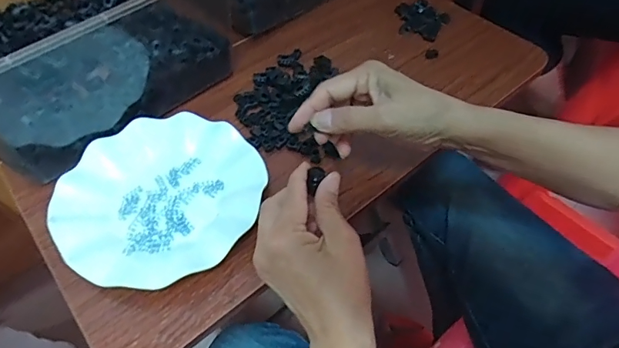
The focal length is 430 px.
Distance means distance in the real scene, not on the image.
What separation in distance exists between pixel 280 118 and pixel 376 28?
0.652ft

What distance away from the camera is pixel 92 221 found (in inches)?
15.39

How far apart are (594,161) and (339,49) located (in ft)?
1.003

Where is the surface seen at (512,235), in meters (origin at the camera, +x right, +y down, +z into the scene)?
(0.248, 0.076, 0.530)

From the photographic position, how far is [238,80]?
0.508 m

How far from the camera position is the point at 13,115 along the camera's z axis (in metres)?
0.460

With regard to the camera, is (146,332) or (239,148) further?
(239,148)

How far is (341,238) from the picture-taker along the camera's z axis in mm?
309

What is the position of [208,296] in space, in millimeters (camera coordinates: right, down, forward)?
(-85, 103, 364)

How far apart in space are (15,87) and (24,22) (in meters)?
0.093

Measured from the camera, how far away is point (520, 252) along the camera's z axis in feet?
1.697

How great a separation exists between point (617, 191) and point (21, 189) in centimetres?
54.9

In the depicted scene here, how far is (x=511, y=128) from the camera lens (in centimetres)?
35.9

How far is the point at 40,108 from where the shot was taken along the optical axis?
1.544 ft

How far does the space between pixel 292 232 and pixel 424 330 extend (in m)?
0.638

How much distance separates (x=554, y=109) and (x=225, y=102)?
612 millimetres

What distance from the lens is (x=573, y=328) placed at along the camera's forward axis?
448 millimetres

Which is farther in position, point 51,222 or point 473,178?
point 473,178

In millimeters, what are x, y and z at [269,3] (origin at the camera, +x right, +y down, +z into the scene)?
(-51, -215, 546)

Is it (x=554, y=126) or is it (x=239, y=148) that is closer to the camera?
(x=554, y=126)

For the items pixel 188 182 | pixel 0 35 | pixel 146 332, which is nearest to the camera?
pixel 146 332

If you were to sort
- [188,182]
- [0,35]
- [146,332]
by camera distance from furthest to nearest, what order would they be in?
1. [0,35]
2. [188,182]
3. [146,332]

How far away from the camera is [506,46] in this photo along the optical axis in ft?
1.772
